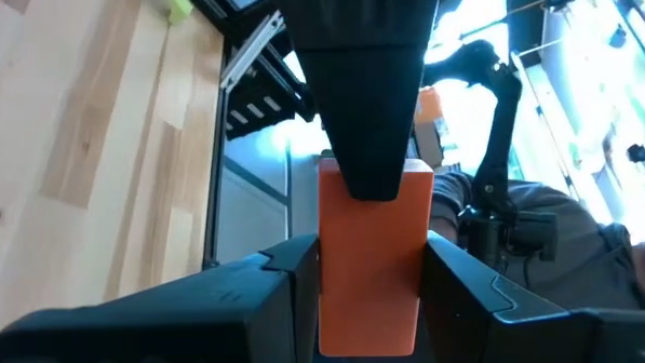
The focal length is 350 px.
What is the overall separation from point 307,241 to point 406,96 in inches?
1.95

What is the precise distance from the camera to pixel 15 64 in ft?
0.984

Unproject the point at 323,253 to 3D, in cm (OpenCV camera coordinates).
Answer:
(0.0, 2.0, 9.7)

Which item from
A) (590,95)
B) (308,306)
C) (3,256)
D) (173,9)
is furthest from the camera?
(590,95)

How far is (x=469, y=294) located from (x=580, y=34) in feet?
16.118

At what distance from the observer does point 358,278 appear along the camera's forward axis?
0.328ft

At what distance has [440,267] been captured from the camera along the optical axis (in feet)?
0.270

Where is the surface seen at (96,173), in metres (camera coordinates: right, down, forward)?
(-0.213, -0.008, 0.336)

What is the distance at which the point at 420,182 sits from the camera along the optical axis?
0.092 meters

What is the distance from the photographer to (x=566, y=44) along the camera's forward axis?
12.800ft

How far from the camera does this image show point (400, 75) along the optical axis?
0.063 m

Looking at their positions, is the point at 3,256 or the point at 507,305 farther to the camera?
the point at 3,256

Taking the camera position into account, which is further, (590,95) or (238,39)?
(590,95)

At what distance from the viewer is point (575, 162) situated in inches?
149.86

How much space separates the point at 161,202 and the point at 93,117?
0.352 ft

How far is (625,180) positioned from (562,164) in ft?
2.017

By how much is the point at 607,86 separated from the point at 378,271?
14.729 ft

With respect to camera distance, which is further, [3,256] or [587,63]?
[587,63]

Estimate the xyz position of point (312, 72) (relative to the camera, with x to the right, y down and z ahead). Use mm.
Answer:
(-2, -19, 62)

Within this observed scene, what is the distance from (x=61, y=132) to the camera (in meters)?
0.317

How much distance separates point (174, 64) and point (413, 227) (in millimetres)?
473

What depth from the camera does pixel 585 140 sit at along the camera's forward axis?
12.327ft

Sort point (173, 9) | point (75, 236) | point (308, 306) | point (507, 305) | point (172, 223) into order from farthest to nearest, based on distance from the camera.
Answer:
point (173, 9) → point (172, 223) → point (75, 236) → point (308, 306) → point (507, 305)
